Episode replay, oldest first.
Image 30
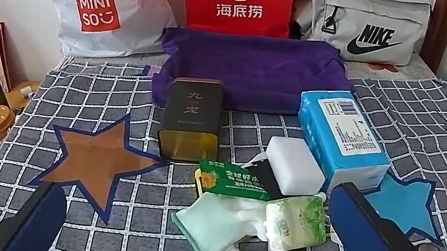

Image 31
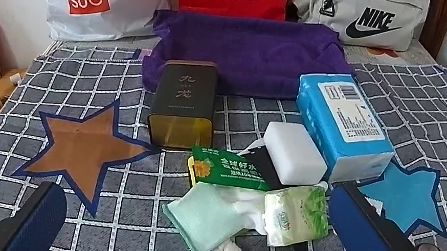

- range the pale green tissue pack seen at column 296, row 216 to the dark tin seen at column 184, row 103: 18.7 cm
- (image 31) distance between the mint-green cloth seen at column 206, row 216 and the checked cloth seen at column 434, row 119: 44.1 cm
